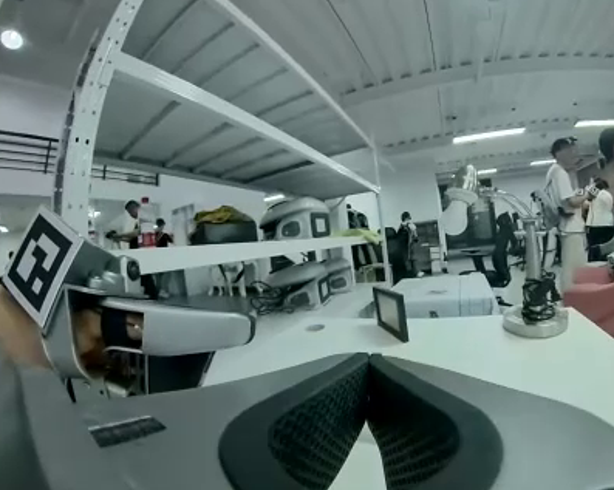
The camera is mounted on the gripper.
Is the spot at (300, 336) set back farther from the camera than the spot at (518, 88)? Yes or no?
no
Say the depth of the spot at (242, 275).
12.9 feet
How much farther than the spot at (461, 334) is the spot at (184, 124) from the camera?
1.0 feet
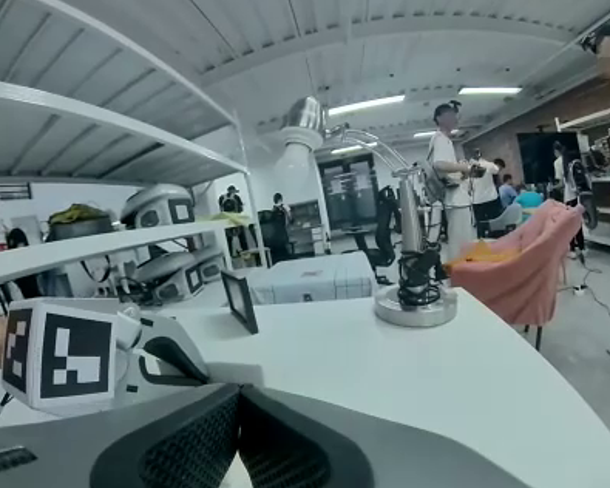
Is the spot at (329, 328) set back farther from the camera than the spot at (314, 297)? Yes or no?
no
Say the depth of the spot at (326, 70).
9.6 feet
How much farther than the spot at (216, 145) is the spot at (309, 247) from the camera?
4.7 feet
